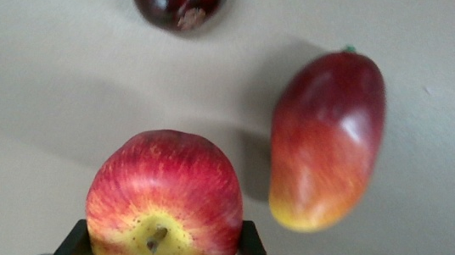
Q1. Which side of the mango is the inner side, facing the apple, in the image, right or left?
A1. left

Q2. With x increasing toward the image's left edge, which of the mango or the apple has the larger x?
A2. the apple

